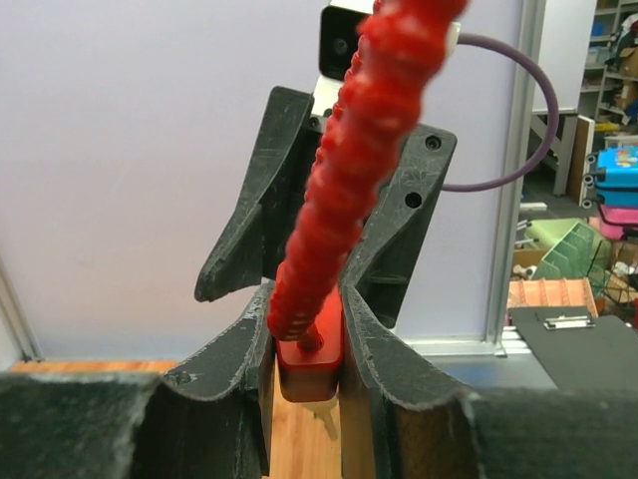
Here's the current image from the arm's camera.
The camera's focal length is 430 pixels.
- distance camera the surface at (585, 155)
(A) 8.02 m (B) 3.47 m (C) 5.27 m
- B
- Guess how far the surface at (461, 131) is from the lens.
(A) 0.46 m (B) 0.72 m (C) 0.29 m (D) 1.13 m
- B
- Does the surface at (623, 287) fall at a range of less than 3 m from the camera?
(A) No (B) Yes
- B
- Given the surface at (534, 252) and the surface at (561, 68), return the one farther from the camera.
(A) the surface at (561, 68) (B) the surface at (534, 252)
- A
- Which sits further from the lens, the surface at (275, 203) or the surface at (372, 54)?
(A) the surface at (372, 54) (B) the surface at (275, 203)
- B
